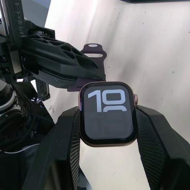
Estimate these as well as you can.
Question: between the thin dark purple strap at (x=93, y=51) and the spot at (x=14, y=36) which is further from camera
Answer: The thin dark purple strap at (x=93, y=51)

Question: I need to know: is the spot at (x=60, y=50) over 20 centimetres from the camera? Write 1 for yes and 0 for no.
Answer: 0

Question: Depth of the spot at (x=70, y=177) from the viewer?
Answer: 6.1 centimetres

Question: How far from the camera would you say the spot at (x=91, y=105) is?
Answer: 9.8 centimetres

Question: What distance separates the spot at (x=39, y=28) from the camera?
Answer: 14.6 centimetres

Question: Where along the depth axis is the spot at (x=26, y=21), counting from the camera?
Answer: 13.2 centimetres

